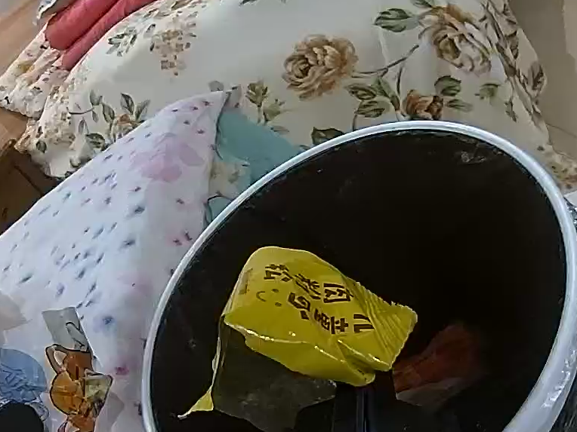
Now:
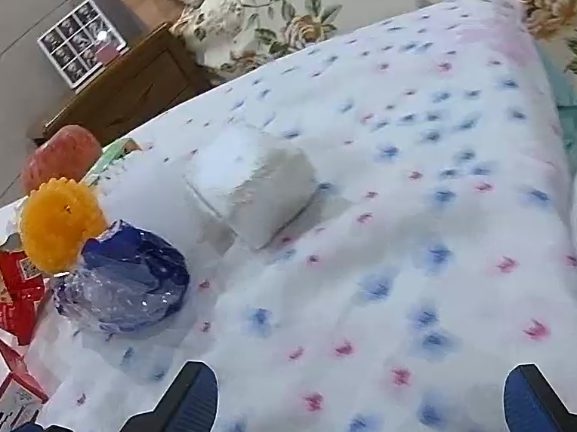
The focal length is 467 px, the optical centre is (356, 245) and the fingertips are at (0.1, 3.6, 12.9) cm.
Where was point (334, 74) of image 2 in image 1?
[62, 213]
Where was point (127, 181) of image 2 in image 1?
out of view
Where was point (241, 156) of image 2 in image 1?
out of view
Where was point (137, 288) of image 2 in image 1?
out of view
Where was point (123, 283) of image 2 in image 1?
out of view
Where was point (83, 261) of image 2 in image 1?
out of view
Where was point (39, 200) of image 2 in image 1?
out of view
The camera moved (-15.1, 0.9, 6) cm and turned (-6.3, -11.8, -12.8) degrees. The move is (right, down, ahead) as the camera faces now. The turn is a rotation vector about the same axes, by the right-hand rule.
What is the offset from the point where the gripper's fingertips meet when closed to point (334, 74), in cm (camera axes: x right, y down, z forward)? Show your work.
Same point in image 1: (62, 213)
Lens distortion: too large to triangulate
Estimated depth: about 33.0 cm
Right of the camera: about -1.7 cm
Down from the camera: about -12.8 cm
Offset = (right, down, depth) - fingertips = (-1.7, -12.8, 33.0) - (0.1, 3.6, 12.9) = (-1.8, -16.4, 20.1) cm
Between the fingers? no
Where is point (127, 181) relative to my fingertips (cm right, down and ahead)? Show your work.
Same point in image 1: out of view, so can't triangulate
Estimated depth: about 24.2 cm
Right of the camera: about -13.1 cm
Down from the camera: about -3.7 cm
Offset = (right, down, depth) - fingertips = (-13.1, -3.7, 24.2) - (0.1, 3.6, 12.9) = (-13.2, -7.3, 11.3) cm
Between the fingers? no
